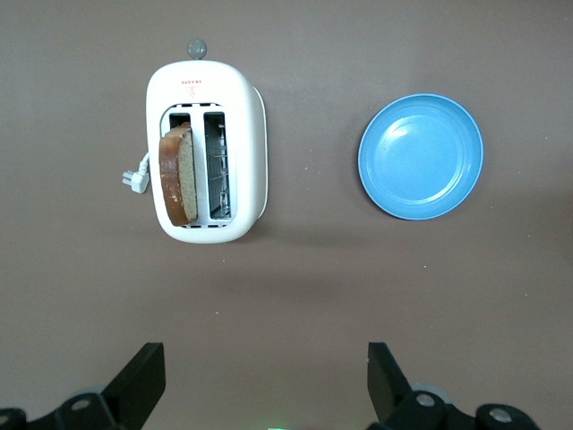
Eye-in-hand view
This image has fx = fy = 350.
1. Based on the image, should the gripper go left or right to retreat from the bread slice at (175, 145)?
Right.
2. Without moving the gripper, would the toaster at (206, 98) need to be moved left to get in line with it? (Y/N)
N.
